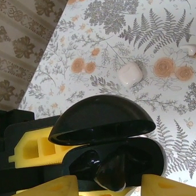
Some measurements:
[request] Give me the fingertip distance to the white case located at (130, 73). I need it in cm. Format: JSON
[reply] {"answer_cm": 35.2}
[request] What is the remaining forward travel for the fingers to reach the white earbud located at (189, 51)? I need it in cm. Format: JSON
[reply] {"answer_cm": 32.3}
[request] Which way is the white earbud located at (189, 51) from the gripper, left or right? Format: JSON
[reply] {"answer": "right"}
